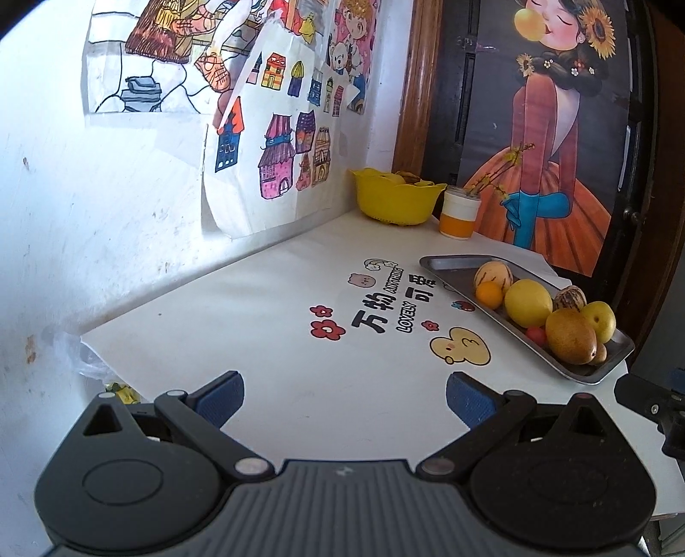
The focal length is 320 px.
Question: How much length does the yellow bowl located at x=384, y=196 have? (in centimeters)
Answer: 16.6 centimeters

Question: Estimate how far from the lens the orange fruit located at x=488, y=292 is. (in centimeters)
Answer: 34.2 centimeters

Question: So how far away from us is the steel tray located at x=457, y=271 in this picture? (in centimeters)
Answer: 46.0 centimeters

